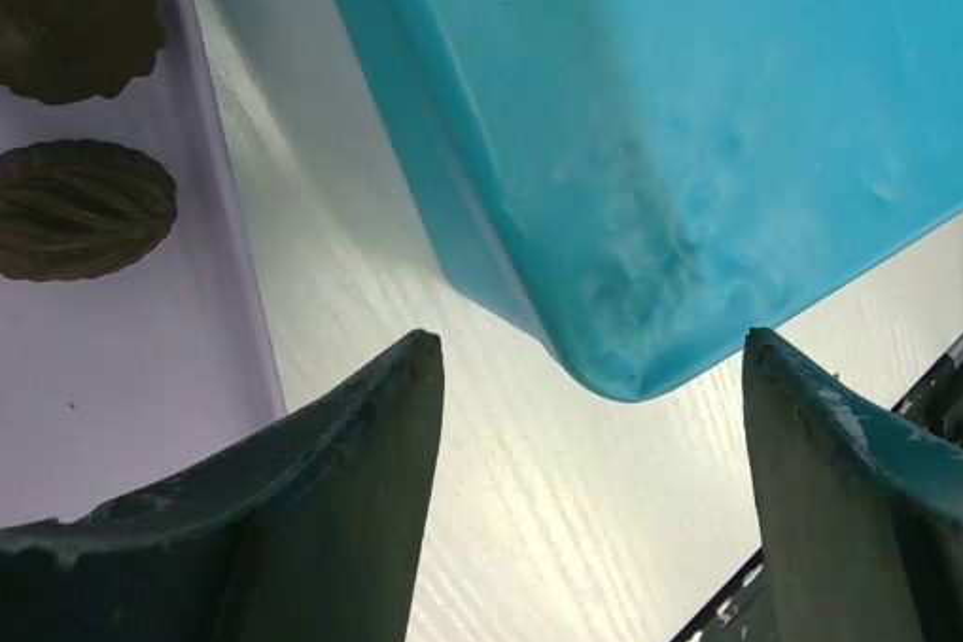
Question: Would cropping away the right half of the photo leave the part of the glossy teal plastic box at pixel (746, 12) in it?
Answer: no

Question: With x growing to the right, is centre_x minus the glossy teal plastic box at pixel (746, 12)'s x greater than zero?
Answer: no

